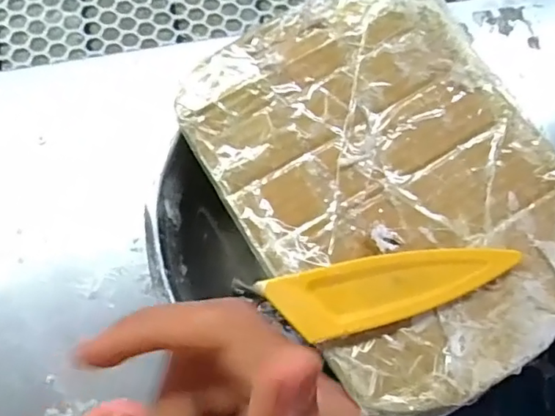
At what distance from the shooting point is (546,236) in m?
0.28

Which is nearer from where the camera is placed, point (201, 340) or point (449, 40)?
point (201, 340)

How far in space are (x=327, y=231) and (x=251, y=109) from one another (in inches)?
3.06

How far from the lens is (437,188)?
291mm

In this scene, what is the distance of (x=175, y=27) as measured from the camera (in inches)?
16.18

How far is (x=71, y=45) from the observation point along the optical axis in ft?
1.30

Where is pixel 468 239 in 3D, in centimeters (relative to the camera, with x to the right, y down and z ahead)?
(9.6, 1.6, 28.1)

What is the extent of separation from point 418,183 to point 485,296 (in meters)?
0.07

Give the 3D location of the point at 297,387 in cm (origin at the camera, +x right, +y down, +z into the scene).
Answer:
(0.5, 4.2, 12.8)

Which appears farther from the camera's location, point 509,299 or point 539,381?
point 539,381

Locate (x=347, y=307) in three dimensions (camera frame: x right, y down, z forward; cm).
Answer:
(3.3, 4.7, 25.9)

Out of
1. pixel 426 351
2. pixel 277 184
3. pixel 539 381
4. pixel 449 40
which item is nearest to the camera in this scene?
pixel 426 351

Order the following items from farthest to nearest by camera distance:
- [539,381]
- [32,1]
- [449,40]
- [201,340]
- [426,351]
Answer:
[539,381] > [32,1] > [449,40] > [426,351] > [201,340]

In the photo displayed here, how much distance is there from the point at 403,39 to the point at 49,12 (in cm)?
26.4

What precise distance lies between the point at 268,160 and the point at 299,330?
91 millimetres

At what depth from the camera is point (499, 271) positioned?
27.1 cm

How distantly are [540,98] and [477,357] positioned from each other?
0.21 meters

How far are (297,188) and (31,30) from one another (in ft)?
0.83

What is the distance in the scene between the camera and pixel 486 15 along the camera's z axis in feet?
1.34

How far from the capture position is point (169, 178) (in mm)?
289

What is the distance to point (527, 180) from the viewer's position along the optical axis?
0.29m

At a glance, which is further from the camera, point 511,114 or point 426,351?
point 511,114

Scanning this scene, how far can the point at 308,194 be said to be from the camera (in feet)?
0.94
